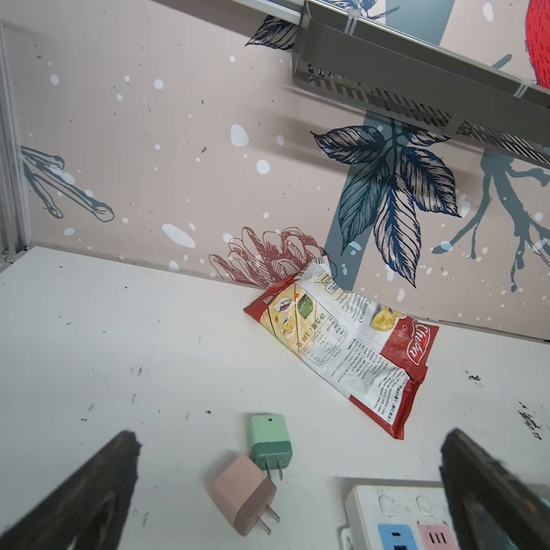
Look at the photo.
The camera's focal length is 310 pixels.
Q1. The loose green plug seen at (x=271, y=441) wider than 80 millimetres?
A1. nope

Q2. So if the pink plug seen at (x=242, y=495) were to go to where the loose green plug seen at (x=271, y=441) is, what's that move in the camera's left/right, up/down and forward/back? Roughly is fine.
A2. right: 22 millimetres, then up: 19 millimetres, then forward: 49 millimetres

